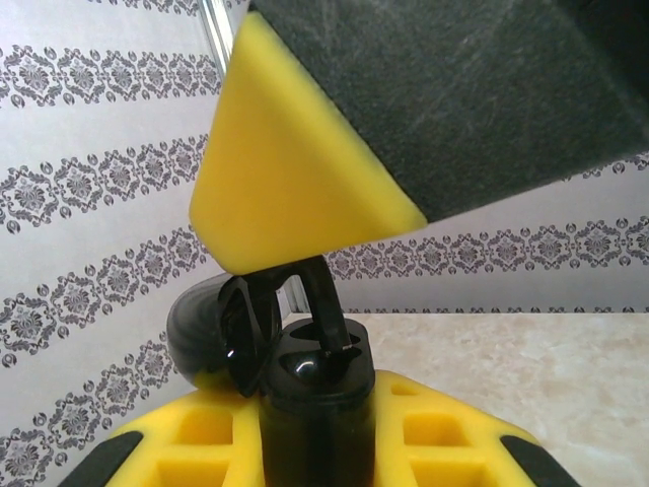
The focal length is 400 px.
Question: The open black case near (309, 396) closer than 0.1 m to the lens?
[A] Yes
[B] No
Answer: A

Question: Along the viewing direction, how far away is pixel (292, 410)?
[A] 0.028 m
[B] 0.061 m
Answer: B

Question: Am I right that pixel (270, 358) is closer to the camera than the black earbud near (294, 309), or not?
[A] No
[B] Yes
Answer: B

Question: Camera-to-pixel (150, 290) range?
[A] 1.233 m
[B] 0.273 m
[C] 0.580 m
Answer: C

Question: Tell me the distance between the camera and pixel (529, 304).
[A] 0.635 m
[B] 0.974 m
[C] 0.414 m
Answer: A

Question: Measure how far the open black case near (309, 396) and the black earbud near (294, 309) are from each other.
[A] 0.792 m
[B] 1.637 m
Answer: A

